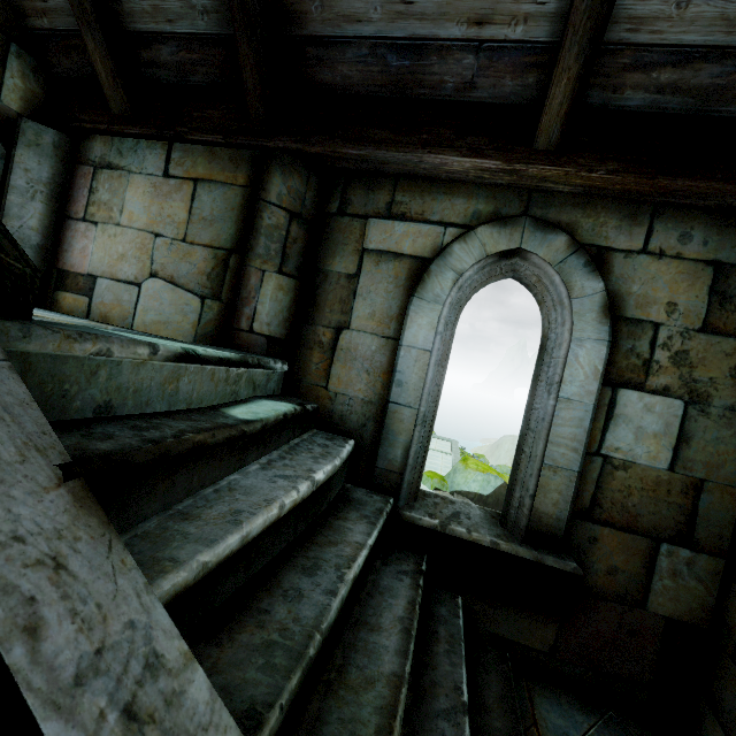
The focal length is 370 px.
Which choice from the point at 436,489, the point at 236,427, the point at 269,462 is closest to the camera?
the point at 236,427

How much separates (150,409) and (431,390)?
1.78m

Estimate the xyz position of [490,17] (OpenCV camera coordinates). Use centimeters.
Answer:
(66, -189, 199)

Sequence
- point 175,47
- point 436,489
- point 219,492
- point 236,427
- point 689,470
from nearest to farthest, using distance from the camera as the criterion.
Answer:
point 219,492
point 236,427
point 689,470
point 175,47
point 436,489

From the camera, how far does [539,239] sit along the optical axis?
97.3 inches

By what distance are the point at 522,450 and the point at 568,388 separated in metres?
0.53

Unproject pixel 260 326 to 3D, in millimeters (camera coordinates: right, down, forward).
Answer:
(-792, -309, 2709)

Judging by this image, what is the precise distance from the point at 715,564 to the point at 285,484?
2639 mm

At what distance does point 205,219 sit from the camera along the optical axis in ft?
9.05

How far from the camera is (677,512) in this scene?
229 centimetres

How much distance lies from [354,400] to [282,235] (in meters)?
1.33

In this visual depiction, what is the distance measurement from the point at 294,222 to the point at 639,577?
333 cm

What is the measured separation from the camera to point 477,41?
6.79 ft

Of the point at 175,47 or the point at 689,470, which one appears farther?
the point at 175,47

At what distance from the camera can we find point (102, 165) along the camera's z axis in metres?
2.97

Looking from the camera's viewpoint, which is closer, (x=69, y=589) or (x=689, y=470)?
(x=69, y=589)

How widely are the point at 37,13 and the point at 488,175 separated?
3.45 m

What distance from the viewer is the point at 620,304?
7.82ft

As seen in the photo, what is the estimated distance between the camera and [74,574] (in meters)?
0.74

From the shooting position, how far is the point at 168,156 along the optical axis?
284cm

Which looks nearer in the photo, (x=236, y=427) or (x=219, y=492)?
(x=219, y=492)

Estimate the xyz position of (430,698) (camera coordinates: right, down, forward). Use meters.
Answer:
(0.28, 1.45, 1.62)

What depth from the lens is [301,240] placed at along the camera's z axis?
2.79m
